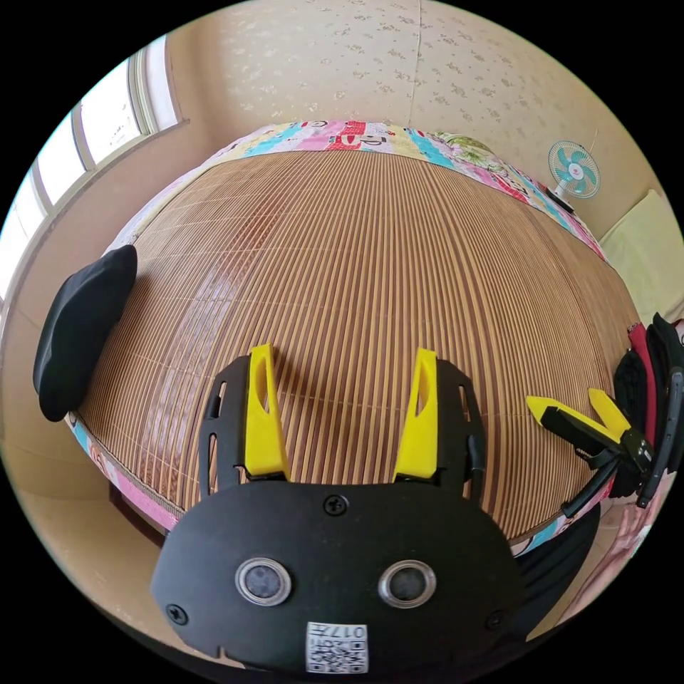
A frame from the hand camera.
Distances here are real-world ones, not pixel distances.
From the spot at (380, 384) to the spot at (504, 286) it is 0.22 m.
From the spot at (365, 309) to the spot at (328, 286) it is 0.04 m.
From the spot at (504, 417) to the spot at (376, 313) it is 0.15 m.
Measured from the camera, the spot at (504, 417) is 0.14 m away.
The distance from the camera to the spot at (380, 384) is 0.15 m.
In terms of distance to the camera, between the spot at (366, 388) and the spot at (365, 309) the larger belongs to the spot at (365, 309).
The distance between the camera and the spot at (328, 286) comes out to 0.19 m.
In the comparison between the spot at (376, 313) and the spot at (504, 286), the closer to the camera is the spot at (376, 313).
